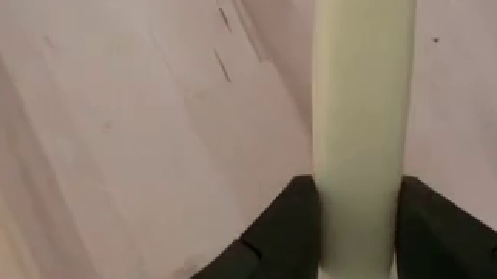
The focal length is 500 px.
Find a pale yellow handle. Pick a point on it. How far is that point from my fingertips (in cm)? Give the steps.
Where the fingertips would meet: at (357, 204), depth ≈ 11.0 cm
Pale yellow handle: at (357, 227), depth ≈ 10.0 cm
Forward = object depth - fingertip depth = 10.0 - 11.0 = -1.0 cm
Right of the fingertips ≈ -0.1 cm
Down from the fingertips ≈ 0.3 cm
Distance = √(forward² + right² + down²) = √((-1.0)² + (-0.1)² + 0.3²) = 1.0 cm
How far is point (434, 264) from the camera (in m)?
0.075
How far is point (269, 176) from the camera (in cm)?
22.0
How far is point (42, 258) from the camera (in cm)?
22.8
